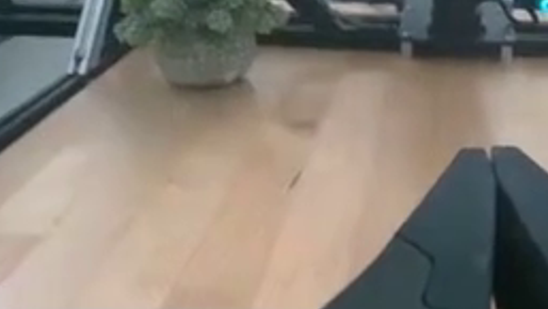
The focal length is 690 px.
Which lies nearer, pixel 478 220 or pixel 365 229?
pixel 478 220

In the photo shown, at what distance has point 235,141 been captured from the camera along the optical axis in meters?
0.561

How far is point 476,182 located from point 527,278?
17 mm

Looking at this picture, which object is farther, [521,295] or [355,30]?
[355,30]

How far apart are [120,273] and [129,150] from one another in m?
0.157

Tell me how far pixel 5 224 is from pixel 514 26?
1.760ft

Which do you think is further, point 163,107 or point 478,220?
point 163,107

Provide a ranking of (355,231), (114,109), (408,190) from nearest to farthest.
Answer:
(355,231) → (408,190) → (114,109)

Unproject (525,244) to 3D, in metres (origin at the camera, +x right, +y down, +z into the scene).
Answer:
(0.029, 0.010, 0.077)

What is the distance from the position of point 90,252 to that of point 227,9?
0.240 meters

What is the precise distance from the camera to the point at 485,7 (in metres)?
0.747

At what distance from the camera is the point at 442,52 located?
2.354 feet

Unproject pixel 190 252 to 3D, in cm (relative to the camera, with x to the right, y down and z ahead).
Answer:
(-4.5, 5.6, 43.2)

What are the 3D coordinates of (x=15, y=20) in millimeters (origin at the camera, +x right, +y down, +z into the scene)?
(-278, -151, 823)

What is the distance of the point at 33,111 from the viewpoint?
619mm

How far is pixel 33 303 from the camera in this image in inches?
15.83

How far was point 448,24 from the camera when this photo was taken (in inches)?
28.26

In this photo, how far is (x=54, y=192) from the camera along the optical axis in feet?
1.658

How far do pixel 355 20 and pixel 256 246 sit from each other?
41.0 cm

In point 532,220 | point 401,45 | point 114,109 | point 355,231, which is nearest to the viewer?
point 532,220

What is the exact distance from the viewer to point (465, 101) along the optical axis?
24.13 inches

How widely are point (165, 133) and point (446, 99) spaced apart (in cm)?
24.6

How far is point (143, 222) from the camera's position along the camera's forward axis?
465 mm
